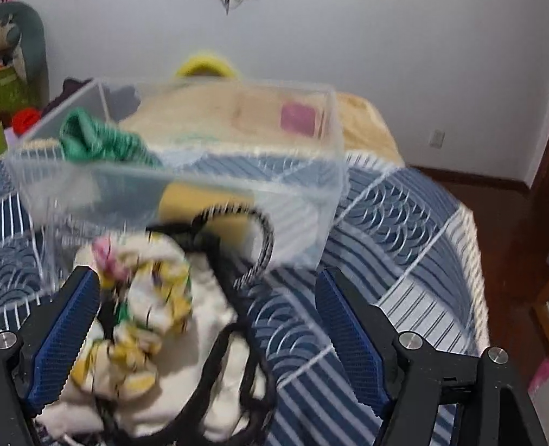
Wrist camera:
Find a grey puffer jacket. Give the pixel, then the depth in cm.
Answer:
No grey puffer jacket in view.
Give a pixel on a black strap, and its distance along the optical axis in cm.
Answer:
(247, 376), 15.8 centimetres
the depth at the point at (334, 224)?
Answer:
Approx. 26.2 centimetres.
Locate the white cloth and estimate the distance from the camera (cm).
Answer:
(221, 403), 14.5 centimetres
